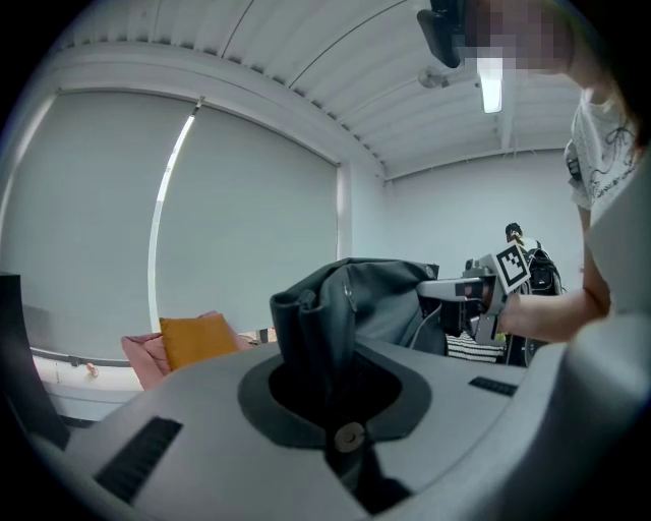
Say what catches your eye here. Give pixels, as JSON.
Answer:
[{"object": "bag", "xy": [335, 304]}]

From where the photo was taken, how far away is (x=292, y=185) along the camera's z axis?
4.625 feet

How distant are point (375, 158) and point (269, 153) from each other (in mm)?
1713

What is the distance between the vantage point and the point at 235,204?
1.035 metres

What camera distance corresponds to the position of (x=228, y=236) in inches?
39.53

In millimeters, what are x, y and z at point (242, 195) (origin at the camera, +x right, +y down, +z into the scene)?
(-664, -499, 1073)

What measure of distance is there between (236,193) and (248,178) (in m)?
0.179

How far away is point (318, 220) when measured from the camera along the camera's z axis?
1.648m

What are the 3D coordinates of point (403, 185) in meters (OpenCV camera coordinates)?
(1.302, -1.253, 2.315)

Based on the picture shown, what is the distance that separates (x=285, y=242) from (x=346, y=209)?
34.43 inches

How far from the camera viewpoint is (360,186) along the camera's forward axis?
1.910m

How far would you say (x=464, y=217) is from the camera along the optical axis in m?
1.707

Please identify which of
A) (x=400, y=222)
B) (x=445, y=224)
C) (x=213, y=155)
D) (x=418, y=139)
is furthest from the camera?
(x=400, y=222)

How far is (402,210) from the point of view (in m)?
2.333

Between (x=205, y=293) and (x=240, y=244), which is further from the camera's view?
(x=240, y=244)

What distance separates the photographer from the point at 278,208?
1.303 m

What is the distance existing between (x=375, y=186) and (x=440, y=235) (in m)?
1.247

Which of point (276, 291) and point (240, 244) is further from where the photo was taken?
point (276, 291)
